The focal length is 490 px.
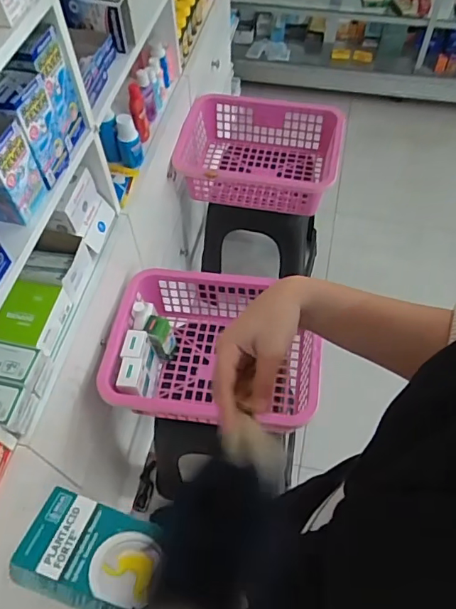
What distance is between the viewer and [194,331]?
1.123 m

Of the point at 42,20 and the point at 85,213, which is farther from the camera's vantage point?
the point at 85,213

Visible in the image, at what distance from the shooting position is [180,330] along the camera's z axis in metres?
1.128

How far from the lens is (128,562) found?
35.4 cm

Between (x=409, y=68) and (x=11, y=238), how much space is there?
84.94 inches

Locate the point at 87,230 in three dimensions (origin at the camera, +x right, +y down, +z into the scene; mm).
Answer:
(-263, -138, 916)

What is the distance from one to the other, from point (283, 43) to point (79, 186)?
1.767 m

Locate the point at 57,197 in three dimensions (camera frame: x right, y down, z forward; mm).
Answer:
(-268, -168, 768)

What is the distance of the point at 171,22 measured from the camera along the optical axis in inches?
45.58

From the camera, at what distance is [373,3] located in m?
1.993

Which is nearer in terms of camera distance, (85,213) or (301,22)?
(85,213)

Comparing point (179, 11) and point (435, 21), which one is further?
point (435, 21)

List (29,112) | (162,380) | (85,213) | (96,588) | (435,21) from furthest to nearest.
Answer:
(435,21) > (162,380) > (85,213) > (29,112) > (96,588)

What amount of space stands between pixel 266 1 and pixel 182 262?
1.357 m

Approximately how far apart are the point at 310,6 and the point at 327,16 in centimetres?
8.5

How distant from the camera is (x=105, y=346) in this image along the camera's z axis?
100.2cm

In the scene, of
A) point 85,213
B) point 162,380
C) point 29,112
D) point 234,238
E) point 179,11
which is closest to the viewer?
point 29,112

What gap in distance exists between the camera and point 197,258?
1.669m

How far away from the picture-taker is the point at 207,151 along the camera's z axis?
1.465 m

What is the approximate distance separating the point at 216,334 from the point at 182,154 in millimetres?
579

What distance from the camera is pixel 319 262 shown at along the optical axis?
1.887 m

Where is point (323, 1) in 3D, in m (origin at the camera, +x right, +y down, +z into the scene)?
(0.404, -1.279, 2.070)

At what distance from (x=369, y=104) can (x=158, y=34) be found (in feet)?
4.311
